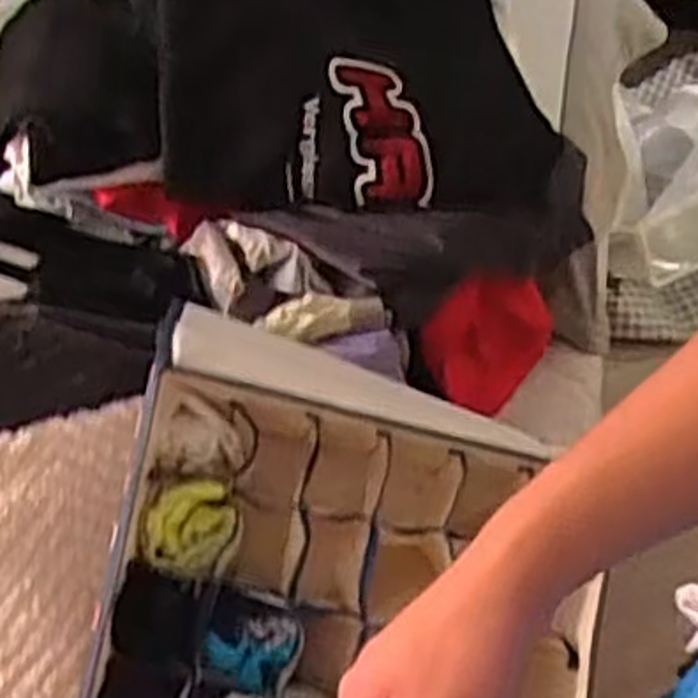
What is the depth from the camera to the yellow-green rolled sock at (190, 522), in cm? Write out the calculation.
Edge pixels: (139, 528), (241, 527)
Real size parallel to the image plane ≈ 6.4 cm
Apparent size = √((241 - 139)² + (528 - 527)²) = 102 px
Focal length ≈ 1070 px
Distance = focal length · real size / apparent size = 1070 · 6.4 / 102 = 67.1 cm
